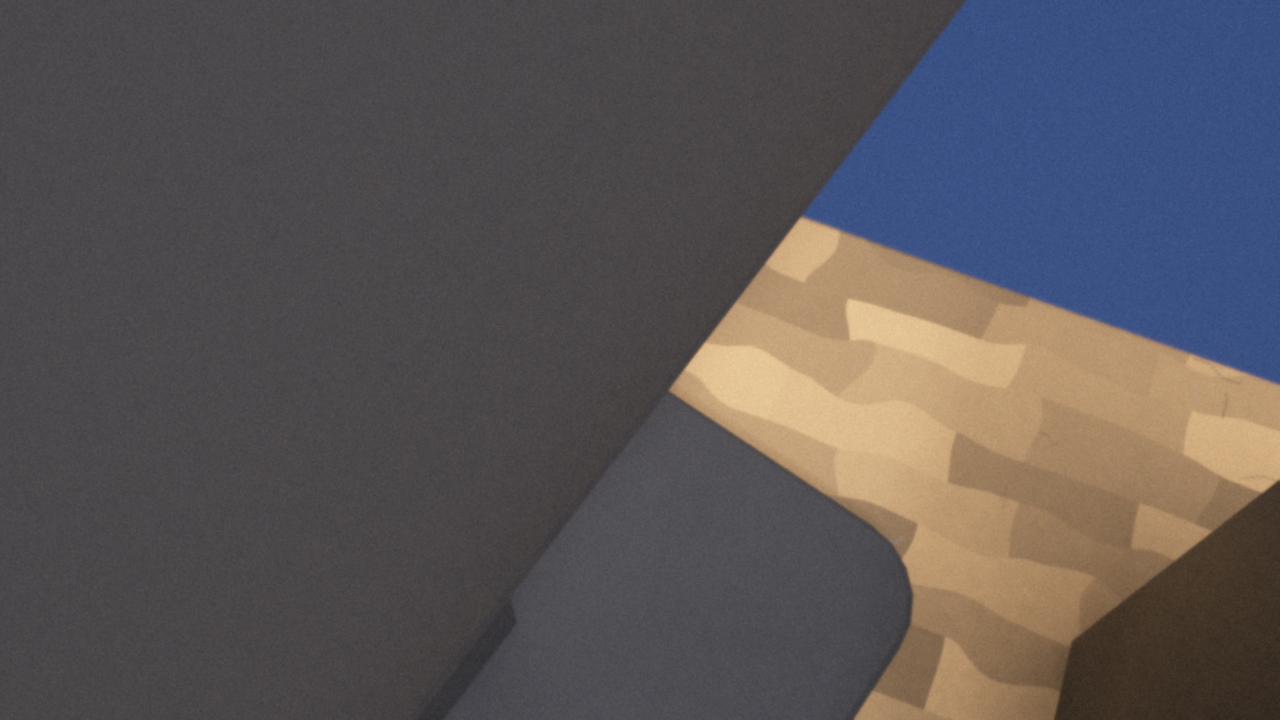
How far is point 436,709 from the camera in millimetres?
382

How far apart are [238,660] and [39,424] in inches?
3.33

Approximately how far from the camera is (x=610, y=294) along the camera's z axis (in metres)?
0.26

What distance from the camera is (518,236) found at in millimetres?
206

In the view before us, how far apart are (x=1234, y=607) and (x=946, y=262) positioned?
91.2 cm

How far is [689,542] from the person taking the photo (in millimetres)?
417

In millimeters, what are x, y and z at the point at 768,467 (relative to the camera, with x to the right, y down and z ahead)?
(37, 31, 426)

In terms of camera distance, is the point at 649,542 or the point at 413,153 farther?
the point at 649,542

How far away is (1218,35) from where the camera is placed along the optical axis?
127.0cm

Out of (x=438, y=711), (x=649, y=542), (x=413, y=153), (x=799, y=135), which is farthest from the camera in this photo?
(x=649, y=542)

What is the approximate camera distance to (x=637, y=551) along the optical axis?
0.42m

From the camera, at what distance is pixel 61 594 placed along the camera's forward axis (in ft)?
0.49

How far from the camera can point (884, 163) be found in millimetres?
1216

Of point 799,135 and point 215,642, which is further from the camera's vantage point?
point 799,135

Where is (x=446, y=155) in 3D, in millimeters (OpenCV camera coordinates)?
(-23, -24, 170)

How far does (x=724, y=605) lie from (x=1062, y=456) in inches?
4.50

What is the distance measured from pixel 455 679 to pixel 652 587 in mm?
63

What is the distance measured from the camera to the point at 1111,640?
0.37m

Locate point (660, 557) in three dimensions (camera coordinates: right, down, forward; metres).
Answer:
(0.006, 0.056, 0.415)

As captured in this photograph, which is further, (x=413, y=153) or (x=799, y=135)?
(x=799, y=135)

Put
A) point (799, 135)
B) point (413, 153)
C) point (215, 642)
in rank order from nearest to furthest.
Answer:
point (413, 153) → point (215, 642) → point (799, 135)

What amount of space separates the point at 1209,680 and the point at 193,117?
238 millimetres

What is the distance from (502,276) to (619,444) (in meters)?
0.14
